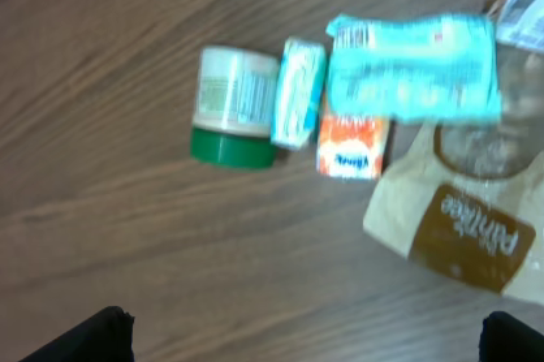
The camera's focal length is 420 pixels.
How wide should I open the fingers to get around the teal packet near (x=411, y=68)? In cm, please. A rough figure will do. Answer: 7cm
What's the range from the camera to the teal packet near (x=411, y=68)? In cm, please. A rough figure will do. Answer: 28cm
Actual length of the teal packet near (x=411, y=68), please. In cm, please. A rough figure will do. Answer: 11cm
Estimate the camera's range to the orange packet near (x=353, y=134). In cm, please. A rough figure will do. Answer: 32cm
